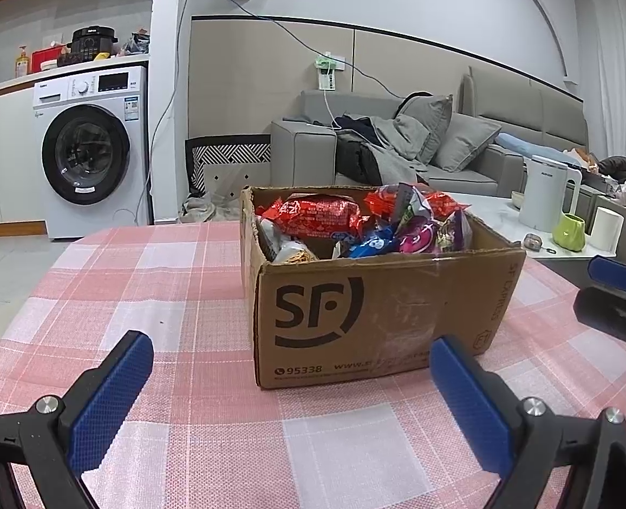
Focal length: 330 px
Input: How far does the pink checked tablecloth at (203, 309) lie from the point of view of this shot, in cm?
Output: It's 36cm away.
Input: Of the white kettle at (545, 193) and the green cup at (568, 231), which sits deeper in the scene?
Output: Looks like the white kettle.
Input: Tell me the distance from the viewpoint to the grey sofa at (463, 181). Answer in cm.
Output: It's 192cm away.
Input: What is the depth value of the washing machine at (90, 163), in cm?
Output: The washing machine at (90, 163) sits about 158cm away.
